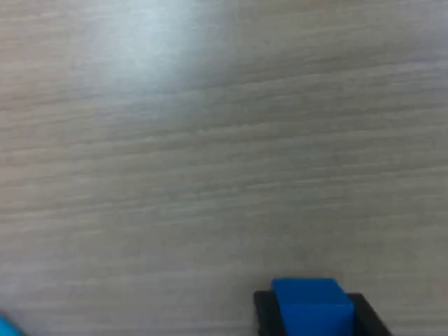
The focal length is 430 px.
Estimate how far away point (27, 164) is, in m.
0.188
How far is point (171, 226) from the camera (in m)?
0.186
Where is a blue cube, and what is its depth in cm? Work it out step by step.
Pixel: (316, 308)
Opposite edges: (279, 307), (353, 307)
Apparent size = 353 − 279 = 74 px
Physical size ≈ 2.7 cm
Distance from the camera = focal length × physical size / apparent size = 430 × 2.7 / 74 = 15.7 cm
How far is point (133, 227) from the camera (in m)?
0.188
